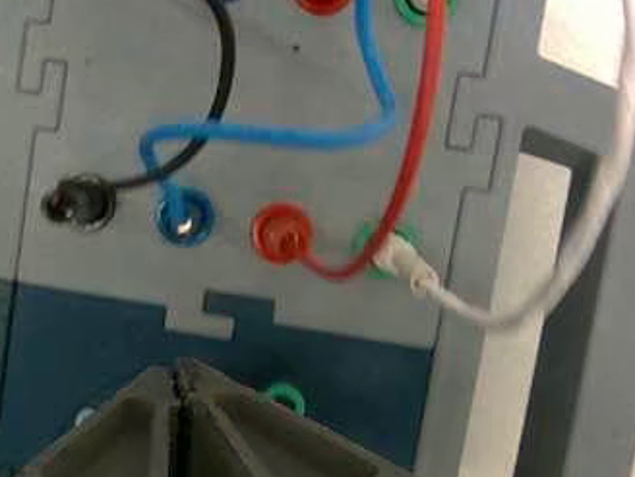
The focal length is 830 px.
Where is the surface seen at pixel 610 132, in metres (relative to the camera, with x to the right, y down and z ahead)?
(0.063, -0.023, 0.201)

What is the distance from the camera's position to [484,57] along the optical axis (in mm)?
197

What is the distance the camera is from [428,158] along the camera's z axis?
197 mm

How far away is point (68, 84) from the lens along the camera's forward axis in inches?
7.36

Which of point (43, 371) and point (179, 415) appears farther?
point (43, 371)

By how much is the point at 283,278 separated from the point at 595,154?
74mm

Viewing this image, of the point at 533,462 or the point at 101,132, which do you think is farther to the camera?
the point at 533,462

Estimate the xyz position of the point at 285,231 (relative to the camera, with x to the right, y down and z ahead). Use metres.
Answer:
(-0.008, -0.001, 0.187)

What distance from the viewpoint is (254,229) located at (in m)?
0.189

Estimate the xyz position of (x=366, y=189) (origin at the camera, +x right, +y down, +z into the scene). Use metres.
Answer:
(0.010, -0.011, 0.195)

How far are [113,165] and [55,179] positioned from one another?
0.047 feet

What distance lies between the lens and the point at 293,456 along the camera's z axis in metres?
0.099

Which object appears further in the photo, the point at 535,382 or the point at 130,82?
the point at 535,382

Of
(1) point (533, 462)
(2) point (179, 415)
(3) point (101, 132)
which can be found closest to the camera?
(2) point (179, 415)

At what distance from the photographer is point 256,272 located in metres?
0.194

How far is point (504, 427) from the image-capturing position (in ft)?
0.868

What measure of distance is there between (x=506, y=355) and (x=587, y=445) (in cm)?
6.0

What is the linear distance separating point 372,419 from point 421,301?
30 mm

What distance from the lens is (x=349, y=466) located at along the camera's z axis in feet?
0.315

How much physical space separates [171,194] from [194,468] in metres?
0.078

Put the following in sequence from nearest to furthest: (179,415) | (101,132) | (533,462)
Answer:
(179,415) → (101,132) → (533,462)

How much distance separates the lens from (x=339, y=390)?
7.78 inches

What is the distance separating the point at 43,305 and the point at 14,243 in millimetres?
17
